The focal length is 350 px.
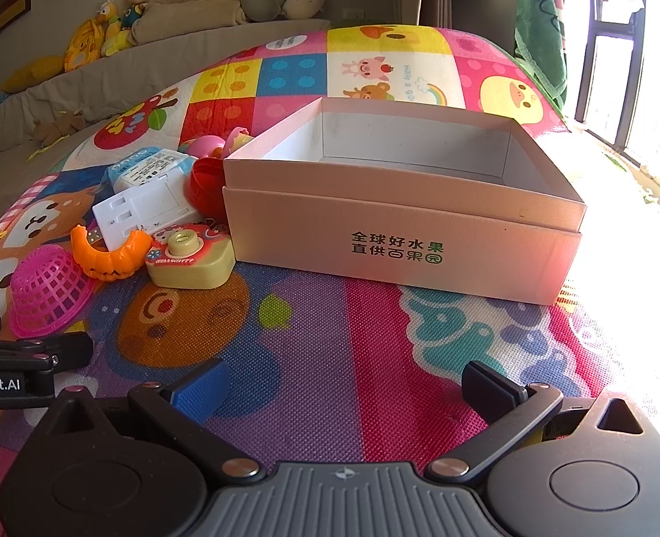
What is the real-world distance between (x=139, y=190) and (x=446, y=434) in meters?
0.250

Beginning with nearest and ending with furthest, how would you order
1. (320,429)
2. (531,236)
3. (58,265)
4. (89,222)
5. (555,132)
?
(320,429), (531,236), (58,265), (89,222), (555,132)

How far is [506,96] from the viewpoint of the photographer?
46.2 cm

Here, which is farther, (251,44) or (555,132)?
(251,44)

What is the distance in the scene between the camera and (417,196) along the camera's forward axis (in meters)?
0.167

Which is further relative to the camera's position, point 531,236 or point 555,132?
point 555,132

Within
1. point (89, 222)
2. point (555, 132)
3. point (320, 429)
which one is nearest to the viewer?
point (320, 429)

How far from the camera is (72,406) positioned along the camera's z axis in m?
0.071

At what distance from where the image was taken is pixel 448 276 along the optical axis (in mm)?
189

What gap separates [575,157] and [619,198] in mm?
114

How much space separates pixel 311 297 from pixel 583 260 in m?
0.206

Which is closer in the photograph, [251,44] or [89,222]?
[89,222]

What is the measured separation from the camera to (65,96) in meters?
1.126

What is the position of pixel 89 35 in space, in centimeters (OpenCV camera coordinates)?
(-114.2, -109.9, 109.9)

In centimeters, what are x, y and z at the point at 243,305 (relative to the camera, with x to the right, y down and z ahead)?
(-4.8, 2.0, 19.4)

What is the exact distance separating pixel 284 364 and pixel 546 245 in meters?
0.146

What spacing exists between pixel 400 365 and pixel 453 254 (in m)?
0.065

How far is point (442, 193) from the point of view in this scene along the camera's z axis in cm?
16.3

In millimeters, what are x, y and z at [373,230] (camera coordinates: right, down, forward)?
(22, -20, 183)

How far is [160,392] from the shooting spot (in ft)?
0.287

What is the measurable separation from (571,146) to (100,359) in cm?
60.9

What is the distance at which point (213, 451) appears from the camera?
0.198 ft

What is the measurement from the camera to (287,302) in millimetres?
195
